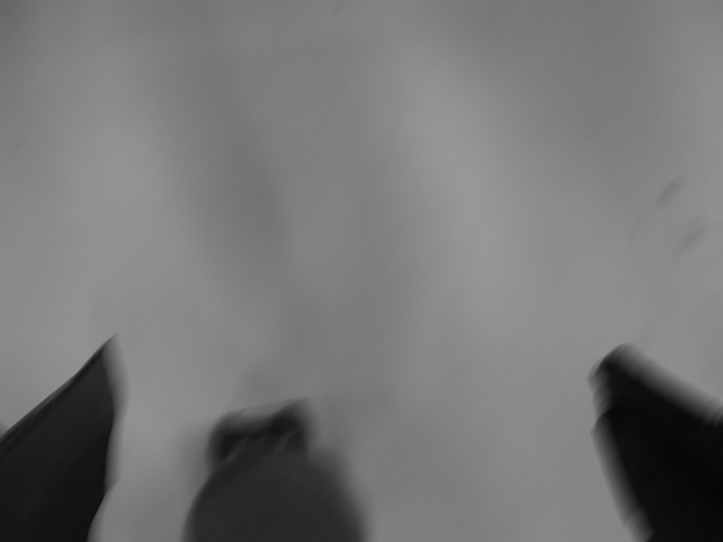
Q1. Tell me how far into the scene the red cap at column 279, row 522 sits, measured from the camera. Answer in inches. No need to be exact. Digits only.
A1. 5

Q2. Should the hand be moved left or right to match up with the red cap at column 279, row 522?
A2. left

